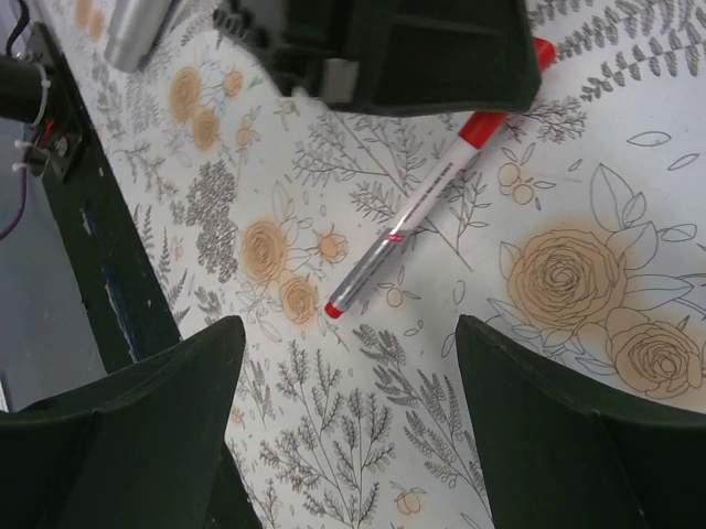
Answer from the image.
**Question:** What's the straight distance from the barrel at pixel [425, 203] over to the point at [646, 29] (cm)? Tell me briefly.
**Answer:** The Euclidean distance from the barrel at pixel [425, 203] to the point at [646, 29] measures 9.9 cm.

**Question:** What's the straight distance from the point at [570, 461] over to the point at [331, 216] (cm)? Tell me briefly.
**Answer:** The Euclidean distance from the point at [570, 461] to the point at [331, 216] measures 18.4 cm.

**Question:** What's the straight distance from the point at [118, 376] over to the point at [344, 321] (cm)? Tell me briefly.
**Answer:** The Euclidean distance from the point at [118, 376] to the point at [344, 321] measures 15.0 cm.

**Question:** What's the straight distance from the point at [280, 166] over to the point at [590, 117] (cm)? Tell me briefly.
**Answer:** The Euclidean distance from the point at [280, 166] to the point at [590, 117] measures 16.5 cm.

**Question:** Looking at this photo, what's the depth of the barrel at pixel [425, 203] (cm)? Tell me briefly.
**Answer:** In camera coordinates, the barrel at pixel [425, 203] has a depth of 18.4 cm.

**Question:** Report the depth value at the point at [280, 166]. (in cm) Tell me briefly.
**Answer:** The point at [280, 166] sits 26.0 cm from the camera.

